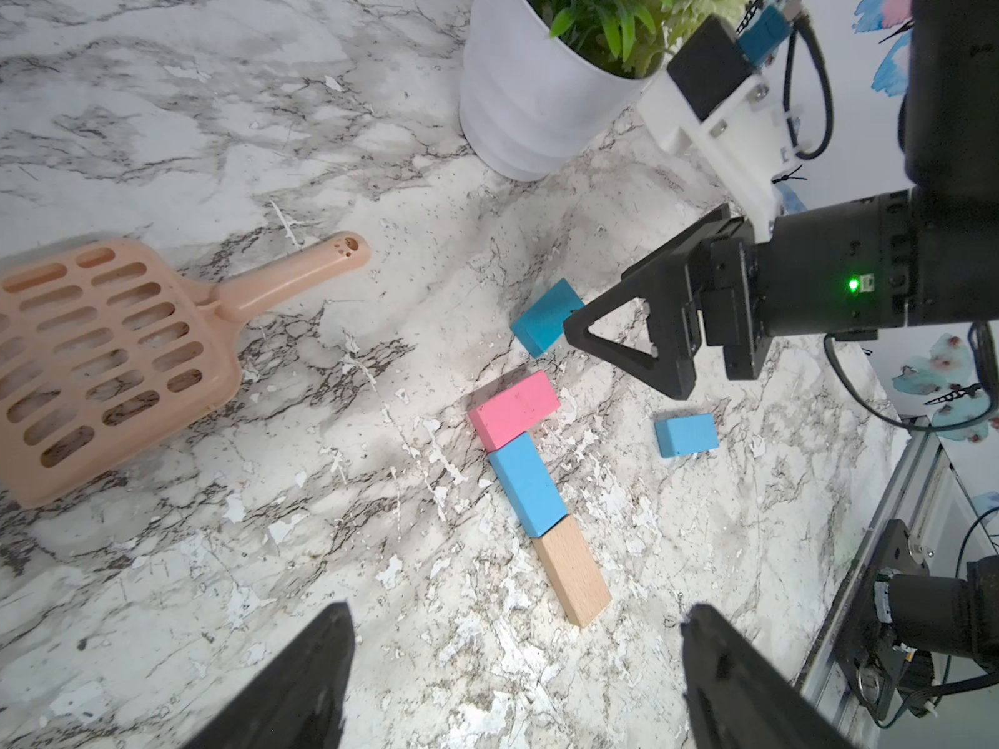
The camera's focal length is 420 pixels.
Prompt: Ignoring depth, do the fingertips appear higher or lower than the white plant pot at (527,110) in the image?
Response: lower

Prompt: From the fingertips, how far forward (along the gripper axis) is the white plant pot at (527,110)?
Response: approx. 26.3 cm

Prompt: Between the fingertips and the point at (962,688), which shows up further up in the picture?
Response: the fingertips

